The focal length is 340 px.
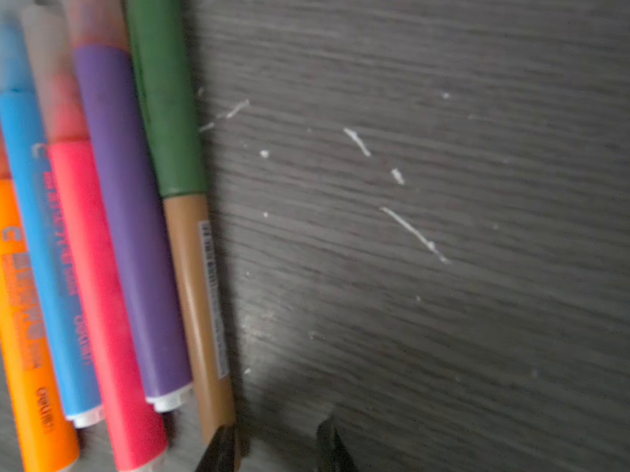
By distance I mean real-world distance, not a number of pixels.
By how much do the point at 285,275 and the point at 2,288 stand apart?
93mm

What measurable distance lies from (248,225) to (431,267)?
0.051 metres

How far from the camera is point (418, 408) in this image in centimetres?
9.4

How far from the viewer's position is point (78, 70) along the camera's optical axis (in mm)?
90

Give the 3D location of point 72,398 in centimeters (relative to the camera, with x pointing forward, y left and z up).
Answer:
(9.7, 7.7, -4.8)

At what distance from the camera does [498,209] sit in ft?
0.288

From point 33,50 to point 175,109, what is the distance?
0.049 m

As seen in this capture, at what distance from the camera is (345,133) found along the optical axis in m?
0.092

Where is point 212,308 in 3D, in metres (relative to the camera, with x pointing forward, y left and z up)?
(0.093, 0.030, -0.020)

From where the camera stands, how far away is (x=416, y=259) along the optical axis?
0.091 metres

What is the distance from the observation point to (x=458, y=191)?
0.089 metres

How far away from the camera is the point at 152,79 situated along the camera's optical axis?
0.288 ft

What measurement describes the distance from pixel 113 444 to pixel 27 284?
0.057 meters

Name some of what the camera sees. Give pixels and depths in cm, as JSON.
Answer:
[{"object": "brown pen", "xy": [200, 300], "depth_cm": 9.2}]

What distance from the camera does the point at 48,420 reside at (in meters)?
0.103
